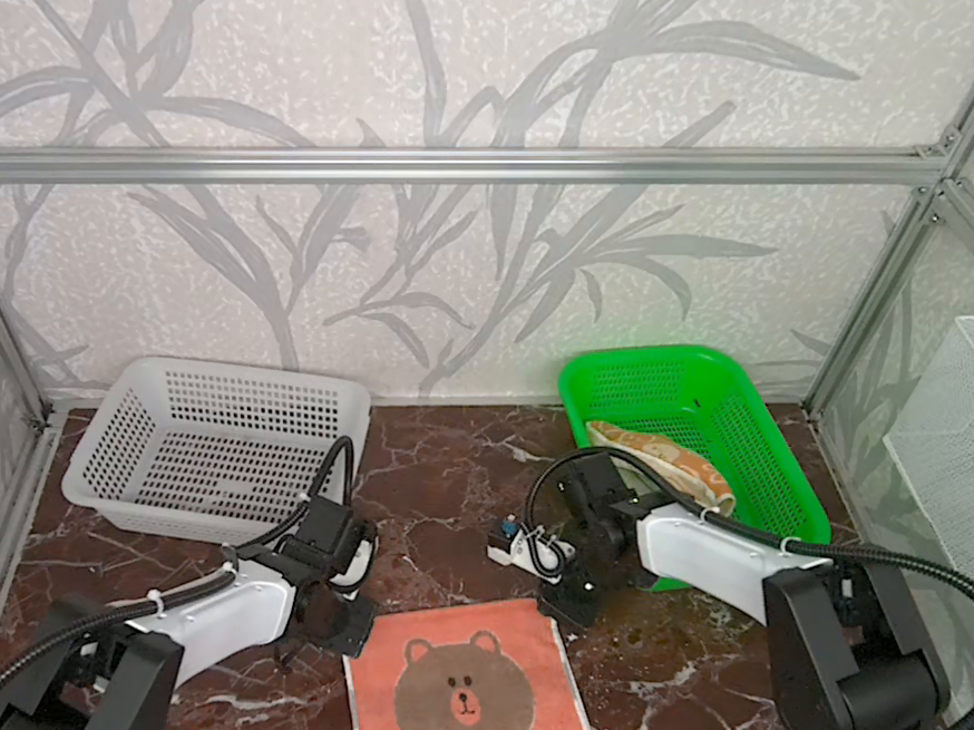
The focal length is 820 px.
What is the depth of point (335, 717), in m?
0.93
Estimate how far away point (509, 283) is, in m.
1.13
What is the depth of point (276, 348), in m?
1.21
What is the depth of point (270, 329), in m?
1.18
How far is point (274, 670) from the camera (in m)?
0.97
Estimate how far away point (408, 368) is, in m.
1.24
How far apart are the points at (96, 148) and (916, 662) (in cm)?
96.2
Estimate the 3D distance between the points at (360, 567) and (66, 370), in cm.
65.6
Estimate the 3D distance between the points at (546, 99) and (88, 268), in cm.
62.2
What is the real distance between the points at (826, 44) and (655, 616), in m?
0.67
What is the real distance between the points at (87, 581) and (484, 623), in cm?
50.5
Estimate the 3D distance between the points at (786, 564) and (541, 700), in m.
0.41
